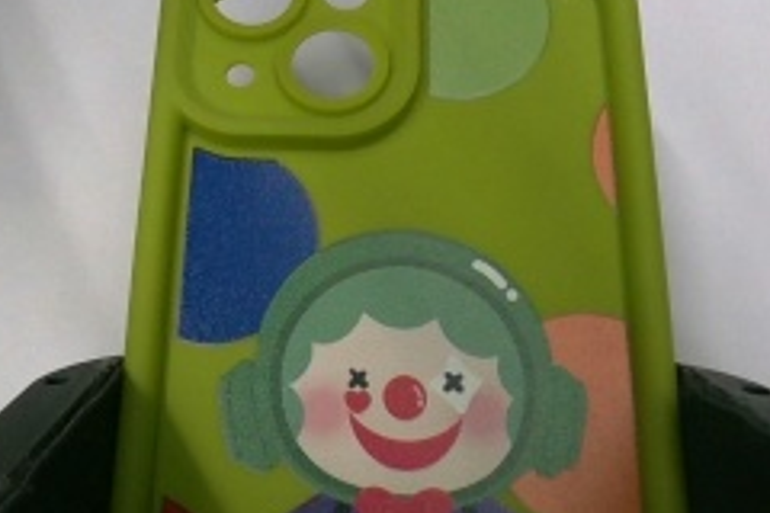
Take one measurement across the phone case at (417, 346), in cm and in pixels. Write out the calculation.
True span ≈ 6.4 cm
Endpoints: (129, 346), (668, 346)
Apparent span = 668 - 129 = 539 px
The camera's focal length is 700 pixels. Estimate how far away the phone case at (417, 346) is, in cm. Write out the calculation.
Depth = focal length * true span / apparent span = 700 * 6.4 / 539 = 8.3 cm
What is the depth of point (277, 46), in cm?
9.4
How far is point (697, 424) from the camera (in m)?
0.078
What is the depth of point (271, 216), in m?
0.088
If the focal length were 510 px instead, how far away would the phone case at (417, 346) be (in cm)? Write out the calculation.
Depth = focal length * true span / apparent span = 510 * 6.4 / 539 = 6.1 cm
